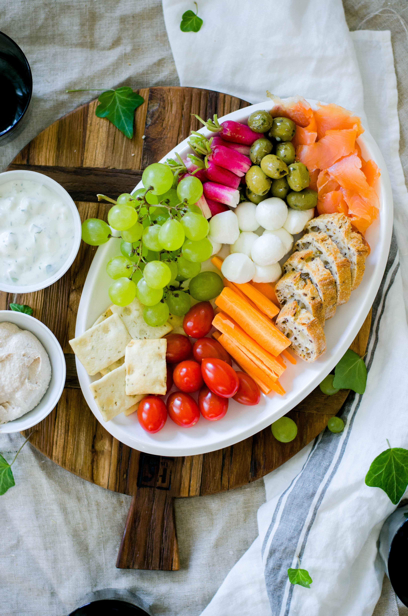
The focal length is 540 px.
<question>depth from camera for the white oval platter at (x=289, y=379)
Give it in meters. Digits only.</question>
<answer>0.470</answer>
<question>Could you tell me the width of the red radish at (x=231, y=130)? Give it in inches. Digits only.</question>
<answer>0.6</answer>
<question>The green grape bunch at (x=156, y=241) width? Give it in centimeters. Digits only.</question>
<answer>10.5</answer>
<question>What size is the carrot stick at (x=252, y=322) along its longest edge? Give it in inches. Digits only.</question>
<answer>2.8</answer>
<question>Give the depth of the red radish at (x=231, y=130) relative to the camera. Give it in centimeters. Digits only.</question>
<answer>45.0</answer>
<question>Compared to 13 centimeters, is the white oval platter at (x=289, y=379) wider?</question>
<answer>Yes.</answer>
